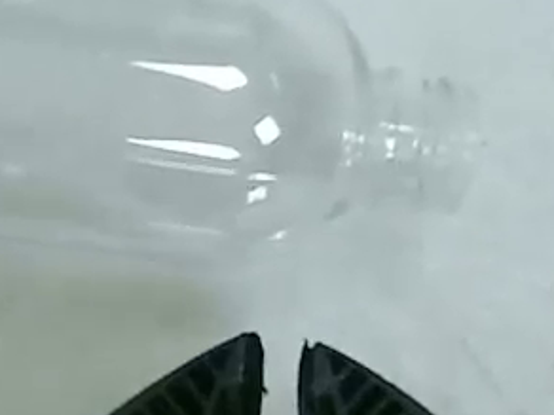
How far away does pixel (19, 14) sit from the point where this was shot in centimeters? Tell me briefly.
Around 14.4 cm.
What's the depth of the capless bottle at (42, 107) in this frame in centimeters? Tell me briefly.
14.7 cm.
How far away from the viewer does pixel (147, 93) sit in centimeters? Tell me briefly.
Depth: 14.6 cm.
